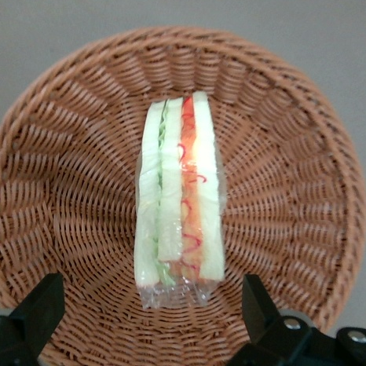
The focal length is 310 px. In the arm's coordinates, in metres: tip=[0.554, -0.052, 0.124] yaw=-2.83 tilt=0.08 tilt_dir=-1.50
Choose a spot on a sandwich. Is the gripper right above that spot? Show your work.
Sandwich: pixel (180, 198)
Where the gripper would land: (155, 277)
Error right in the image ≈ 0.014 m
Error up in the image ≈ 0.042 m
Image right, in the arm's axes = (cos(yaw), sin(yaw)) = (cos(-2.83), sin(-2.83)) = (-0.952, -0.307)
Image up, in the arm's axes = (-sin(yaw), cos(yaw)) = (0.307, -0.952)
Move = error right × image right + error up × image up = 0.014 × (-0.952, -0.307) + 0.042 × (0.307, -0.952) = (0.000, -0.044) m
Goal = tip + move = (0.554, -0.052) + (0.000, -0.044) = (0.554, -0.096) m
Length of the move = √(0.000² + (-0.044)²) = 0.044 m
Lined up (within 0.02 m)? 0.044 ≥ 0.02, so no
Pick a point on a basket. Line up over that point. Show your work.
Basket: pixel (51, 186)
Where the gripper would land: (155, 277)
Error right in the image ≈ -0.096 m
Error up in the image ≈ 0.040 m
Image right, in the arm's axes = (cos(yaw), sin(yaw)) = (cos(-2.83), sin(-2.83)) = (-0.952, -0.307)
Image up, in the arm's axes = (-sin(yaw), cos(yaw)) = (0.307, -0.952)
Move = error right × image right + error up × image up = -0.096 × (-0.952, -0.307) + 0.040 × (0.307, -0.952) = (0.104, -0.009) m
Goal = tip + move = (0.554, -0.052) + (0.104, -0.009) = (0.658, -0.061) m
Length of the move = √(0.104² + (-0.009)²) = 0.104 m
Lined up to begin with (within 0.02 m)? 0.104 ≥ 0.02, so no
